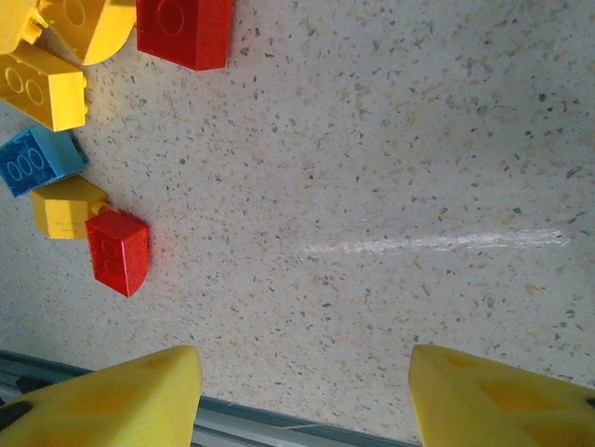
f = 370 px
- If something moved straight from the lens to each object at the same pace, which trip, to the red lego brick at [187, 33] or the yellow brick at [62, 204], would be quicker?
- The red lego brick.
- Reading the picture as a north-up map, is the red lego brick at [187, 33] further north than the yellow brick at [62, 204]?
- Yes.
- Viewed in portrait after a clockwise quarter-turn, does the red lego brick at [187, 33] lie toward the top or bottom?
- Top.
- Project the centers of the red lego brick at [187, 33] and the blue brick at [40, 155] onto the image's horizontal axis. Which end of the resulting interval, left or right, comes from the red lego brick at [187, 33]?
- Right.
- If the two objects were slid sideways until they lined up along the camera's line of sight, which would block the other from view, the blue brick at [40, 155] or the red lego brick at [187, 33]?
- The red lego brick.
